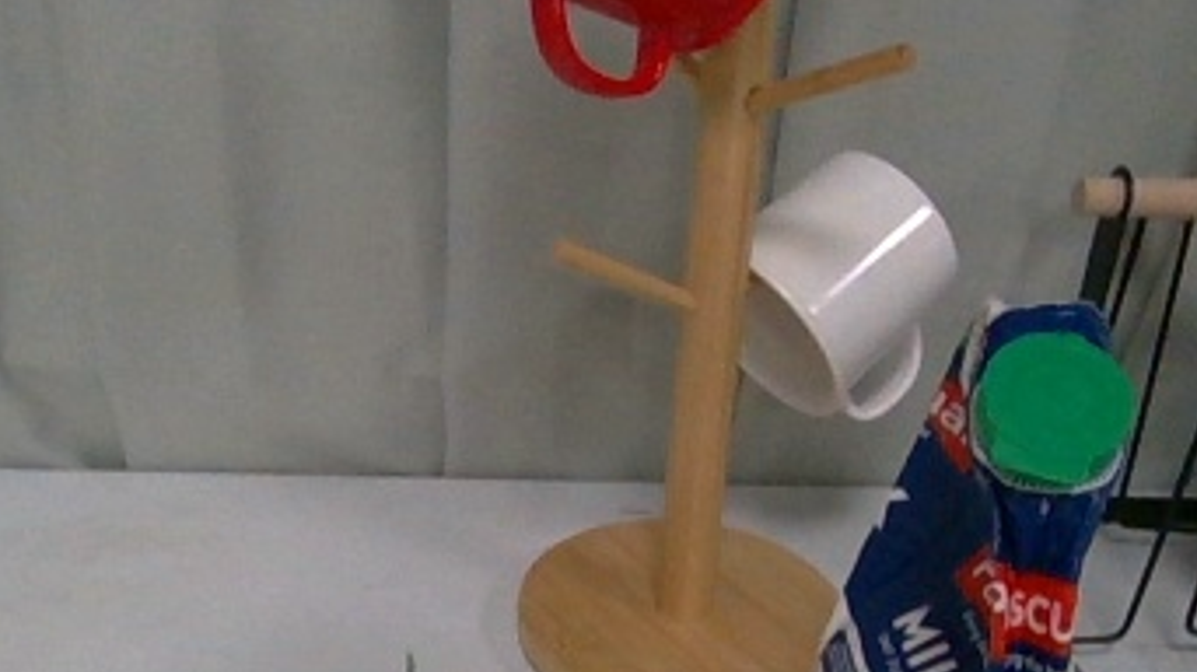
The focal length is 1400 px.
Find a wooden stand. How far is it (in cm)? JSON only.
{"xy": [673, 621], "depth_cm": 52.6}
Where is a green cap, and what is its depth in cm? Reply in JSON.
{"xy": [1051, 411], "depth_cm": 27.7}
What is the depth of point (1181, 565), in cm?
57.4
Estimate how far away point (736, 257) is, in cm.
45.1
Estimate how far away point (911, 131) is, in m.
0.517
